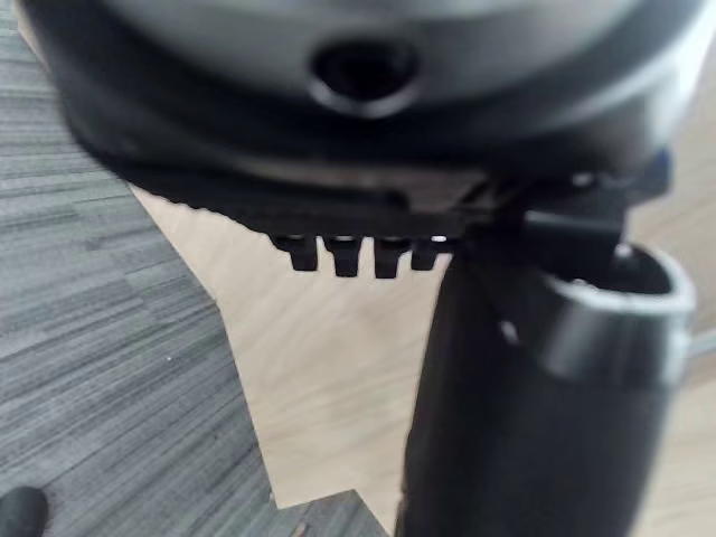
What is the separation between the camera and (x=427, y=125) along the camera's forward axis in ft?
0.250

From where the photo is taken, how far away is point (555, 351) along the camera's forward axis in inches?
3.18

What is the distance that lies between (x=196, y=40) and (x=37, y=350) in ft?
2.270

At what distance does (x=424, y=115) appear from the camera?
2.99 inches

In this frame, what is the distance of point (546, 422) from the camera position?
0.080 metres

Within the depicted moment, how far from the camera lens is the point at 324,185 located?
0.063 meters

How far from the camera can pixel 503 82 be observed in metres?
0.073

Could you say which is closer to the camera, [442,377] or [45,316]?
[442,377]

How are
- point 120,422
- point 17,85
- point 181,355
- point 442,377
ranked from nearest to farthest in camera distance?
point 442,377, point 120,422, point 181,355, point 17,85

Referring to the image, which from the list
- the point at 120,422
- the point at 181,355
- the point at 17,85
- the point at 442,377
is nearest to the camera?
the point at 442,377

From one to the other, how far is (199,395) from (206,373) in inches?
1.77

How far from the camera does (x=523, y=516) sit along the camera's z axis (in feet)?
0.221

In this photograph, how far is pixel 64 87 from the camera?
8.2cm

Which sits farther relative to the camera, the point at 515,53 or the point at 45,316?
the point at 45,316

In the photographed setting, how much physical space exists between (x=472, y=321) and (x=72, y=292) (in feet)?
2.547

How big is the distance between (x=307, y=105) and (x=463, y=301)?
5.7 centimetres

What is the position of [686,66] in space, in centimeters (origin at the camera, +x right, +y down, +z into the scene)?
(7.7, -5.5, 8.0)

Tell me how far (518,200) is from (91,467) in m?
0.692

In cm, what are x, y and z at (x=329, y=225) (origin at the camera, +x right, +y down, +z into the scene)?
(-1.0, -1.4, 7.3)

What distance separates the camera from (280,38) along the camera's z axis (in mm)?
72

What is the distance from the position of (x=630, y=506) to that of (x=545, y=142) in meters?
0.101

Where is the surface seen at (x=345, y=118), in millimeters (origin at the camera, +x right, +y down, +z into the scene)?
(-7, -40, 77)
